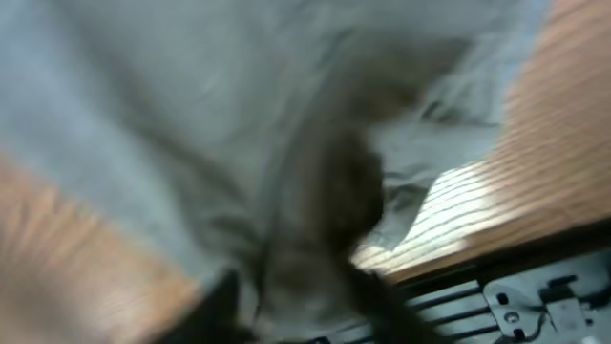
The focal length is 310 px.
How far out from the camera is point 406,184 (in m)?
0.203

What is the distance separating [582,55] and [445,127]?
0.248 ft

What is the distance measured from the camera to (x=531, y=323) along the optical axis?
0.210m

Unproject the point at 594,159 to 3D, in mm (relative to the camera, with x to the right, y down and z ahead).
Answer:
(175, -7, 184)

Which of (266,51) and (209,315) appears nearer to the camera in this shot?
(209,315)

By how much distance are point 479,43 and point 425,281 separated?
167 mm

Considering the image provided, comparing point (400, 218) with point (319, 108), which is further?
point (400, 218)

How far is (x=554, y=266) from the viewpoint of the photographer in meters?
0.192

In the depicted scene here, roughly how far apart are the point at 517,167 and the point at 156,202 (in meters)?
0.257

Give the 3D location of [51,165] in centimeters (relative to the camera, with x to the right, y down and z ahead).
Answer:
(-20.2, -0.4, 24.6)

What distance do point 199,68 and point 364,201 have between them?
13.8 centimetres

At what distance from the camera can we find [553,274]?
196 millimetres

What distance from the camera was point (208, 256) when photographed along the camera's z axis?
259 millimetres

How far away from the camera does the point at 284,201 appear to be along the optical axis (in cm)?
22.3

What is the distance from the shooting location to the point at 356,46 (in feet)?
0.578

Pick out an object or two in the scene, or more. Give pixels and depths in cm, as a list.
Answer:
- black rail [458,274]: 21.3 cm

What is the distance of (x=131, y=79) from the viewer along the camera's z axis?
0.205 m

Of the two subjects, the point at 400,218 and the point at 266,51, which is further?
the point at 400,218
